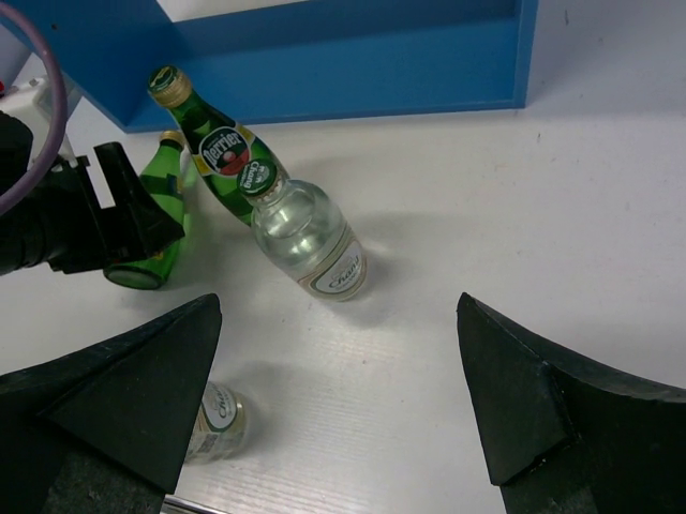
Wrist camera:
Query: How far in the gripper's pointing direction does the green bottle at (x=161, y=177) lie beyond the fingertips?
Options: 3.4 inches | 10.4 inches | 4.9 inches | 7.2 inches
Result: 10.4 inches
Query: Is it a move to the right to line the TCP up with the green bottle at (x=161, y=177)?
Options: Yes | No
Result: No
